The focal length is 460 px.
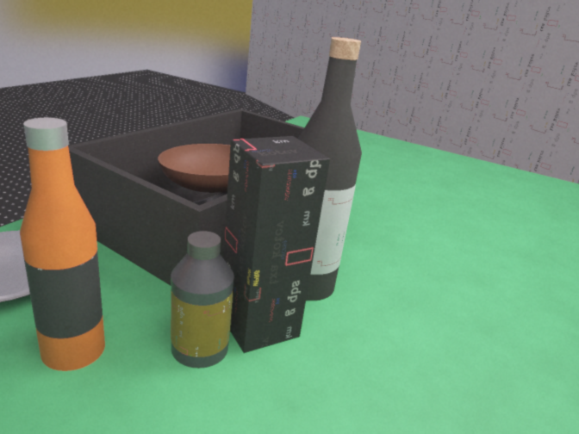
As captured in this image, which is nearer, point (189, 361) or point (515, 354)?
point (189, 361)

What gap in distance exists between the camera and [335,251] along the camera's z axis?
1.794ft

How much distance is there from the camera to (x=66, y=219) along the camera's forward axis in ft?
1.195

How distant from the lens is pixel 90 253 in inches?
15.37

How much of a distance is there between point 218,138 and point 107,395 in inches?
21.48

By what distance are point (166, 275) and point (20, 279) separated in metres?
0.170

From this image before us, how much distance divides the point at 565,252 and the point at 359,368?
1.613ft

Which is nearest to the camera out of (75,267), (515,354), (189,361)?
(75,267)

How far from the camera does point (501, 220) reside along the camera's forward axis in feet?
2.812

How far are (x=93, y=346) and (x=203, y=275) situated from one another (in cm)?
13.3

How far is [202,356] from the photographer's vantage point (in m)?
0.442

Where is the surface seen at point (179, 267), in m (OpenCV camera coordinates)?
(-0.102, 0.047, 0.419)

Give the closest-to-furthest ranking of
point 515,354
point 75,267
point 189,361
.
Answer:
1. point 75,267
2. point 189,361
3. point 515,354

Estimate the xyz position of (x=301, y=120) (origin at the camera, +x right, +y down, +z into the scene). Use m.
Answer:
(0.033, -0.283, 1.337)

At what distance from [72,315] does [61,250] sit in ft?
0.226

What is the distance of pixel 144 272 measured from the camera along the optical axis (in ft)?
1.893

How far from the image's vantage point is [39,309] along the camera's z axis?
1.287ft

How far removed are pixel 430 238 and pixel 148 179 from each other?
0.473 meters

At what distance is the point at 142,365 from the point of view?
44.1cm

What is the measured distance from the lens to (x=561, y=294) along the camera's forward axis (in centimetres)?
65.4

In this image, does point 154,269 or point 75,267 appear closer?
point 75,267

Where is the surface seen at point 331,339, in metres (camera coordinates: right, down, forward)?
(0.046, 0.136, 0.510)
